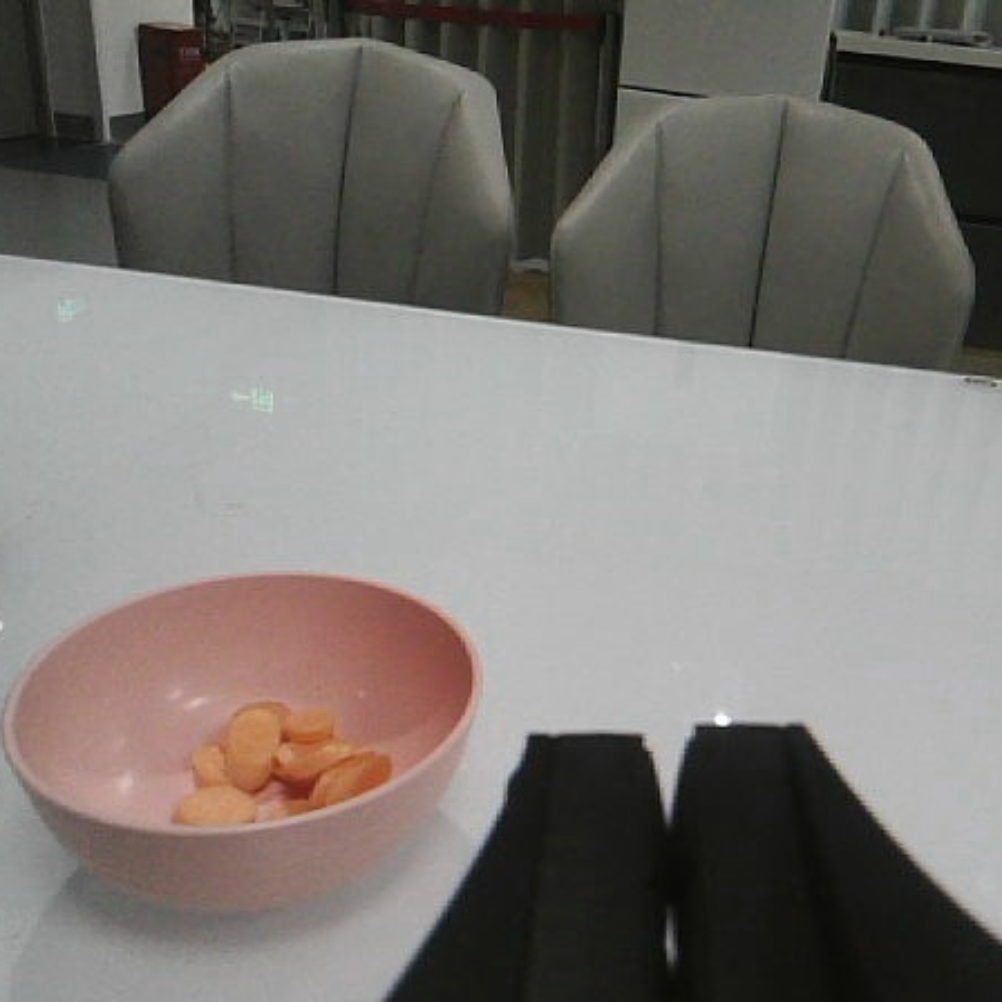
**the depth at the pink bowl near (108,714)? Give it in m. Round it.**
0.35 meters

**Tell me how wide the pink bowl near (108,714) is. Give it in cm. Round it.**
12 centimeters

